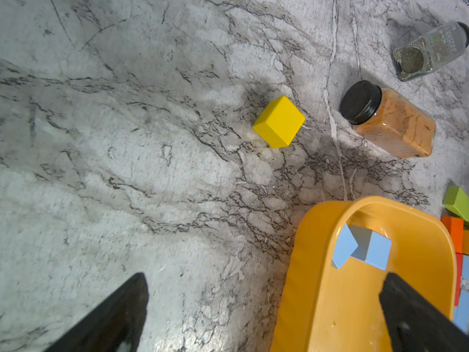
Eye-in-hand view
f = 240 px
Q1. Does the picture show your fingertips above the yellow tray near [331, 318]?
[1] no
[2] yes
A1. [2] yes

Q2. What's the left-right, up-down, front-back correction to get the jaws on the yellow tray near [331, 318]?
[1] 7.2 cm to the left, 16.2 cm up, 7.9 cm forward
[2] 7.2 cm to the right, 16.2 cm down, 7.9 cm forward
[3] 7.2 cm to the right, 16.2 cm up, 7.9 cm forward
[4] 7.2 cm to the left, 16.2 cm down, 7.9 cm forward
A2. [2] 7.2 cm to the right, 16.2 cm down, 7.9 cm forward

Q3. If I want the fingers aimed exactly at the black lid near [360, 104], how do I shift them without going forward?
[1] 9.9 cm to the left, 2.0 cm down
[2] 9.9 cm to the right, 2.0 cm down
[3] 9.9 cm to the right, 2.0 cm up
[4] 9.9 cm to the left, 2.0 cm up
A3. [3] 9.9 cm to the right, 2.0 cm up

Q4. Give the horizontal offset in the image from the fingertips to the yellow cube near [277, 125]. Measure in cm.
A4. 1.5 cm to the right

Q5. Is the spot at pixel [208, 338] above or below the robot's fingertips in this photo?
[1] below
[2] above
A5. [1] below

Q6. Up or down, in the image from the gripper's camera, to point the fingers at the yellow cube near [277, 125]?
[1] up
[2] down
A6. [1] up

